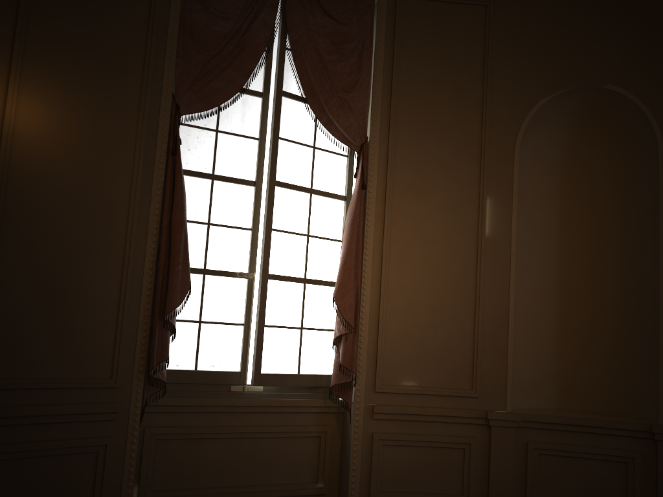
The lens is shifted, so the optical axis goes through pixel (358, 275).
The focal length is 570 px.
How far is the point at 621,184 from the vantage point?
13.7ft

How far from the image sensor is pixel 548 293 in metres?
4.27

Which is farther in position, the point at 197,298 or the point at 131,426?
the point at 197,298

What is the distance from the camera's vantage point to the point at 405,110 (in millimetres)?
4001

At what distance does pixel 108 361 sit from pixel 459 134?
2680mm

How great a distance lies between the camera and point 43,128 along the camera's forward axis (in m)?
2.94

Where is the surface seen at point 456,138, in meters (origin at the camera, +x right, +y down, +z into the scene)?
(0.69, -0.96, 4.02)

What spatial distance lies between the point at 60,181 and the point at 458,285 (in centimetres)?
248

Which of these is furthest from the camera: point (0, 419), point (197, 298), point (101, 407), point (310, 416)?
point (310, 416)

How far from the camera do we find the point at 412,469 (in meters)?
3.76

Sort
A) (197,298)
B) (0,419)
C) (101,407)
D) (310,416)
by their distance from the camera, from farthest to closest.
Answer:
(310,416)
(197,298)
(101,407)
(0,419)

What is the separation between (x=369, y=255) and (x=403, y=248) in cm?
24

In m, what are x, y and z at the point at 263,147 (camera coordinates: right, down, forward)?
(-0.64, -0.86, 3.87)

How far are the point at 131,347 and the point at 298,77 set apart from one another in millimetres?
2090

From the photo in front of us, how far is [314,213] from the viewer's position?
13.0ft

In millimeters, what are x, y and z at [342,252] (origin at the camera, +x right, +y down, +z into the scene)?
(-99, -146, 3758)

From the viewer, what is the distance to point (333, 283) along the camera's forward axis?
3.99 meters

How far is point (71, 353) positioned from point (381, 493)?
2.05m

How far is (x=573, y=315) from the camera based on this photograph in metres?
4.25

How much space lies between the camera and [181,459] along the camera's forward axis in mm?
3523

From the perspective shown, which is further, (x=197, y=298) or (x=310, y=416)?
(x=310, y=416)

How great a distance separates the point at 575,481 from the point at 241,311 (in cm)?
242

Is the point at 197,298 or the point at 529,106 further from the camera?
the point at 529,106
